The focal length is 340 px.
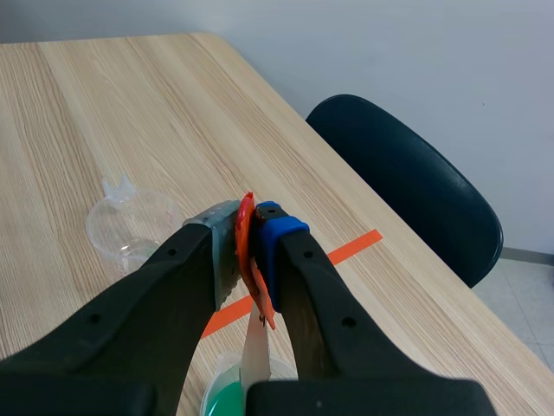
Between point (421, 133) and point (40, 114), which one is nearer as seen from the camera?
point (40, 114)

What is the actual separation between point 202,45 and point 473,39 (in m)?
0.67

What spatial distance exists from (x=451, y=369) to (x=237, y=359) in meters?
0.27

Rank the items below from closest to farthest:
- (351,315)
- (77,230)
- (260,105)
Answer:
(351,315)
(77,230)
(260,105)

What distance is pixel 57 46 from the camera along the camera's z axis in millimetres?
657

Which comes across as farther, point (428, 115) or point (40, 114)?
point (428, 115)

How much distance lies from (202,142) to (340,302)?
1.802 feet

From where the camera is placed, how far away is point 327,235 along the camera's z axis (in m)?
0.52

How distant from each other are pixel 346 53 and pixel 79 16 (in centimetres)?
66.1

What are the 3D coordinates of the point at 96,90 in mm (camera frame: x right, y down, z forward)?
(-334, -208, 603)

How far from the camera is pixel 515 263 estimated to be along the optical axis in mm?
1584

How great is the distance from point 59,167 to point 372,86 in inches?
30.88

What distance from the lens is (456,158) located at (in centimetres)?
113.2

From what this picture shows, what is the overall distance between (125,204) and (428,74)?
854 millimetres

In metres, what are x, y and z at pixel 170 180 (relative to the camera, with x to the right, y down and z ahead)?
(-0.168, -0.038, 0.512)

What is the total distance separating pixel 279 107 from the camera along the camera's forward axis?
702 mm

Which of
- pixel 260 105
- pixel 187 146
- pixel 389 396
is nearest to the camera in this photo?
pixel 389 396

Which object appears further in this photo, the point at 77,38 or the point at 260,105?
the point at 77,38

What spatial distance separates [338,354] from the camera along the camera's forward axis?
0.189 feet

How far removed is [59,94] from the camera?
57.4 cm

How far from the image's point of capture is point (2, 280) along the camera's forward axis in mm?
367

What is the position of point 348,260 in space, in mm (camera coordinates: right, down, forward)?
(96, 79, 497)

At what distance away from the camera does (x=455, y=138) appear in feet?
3.52
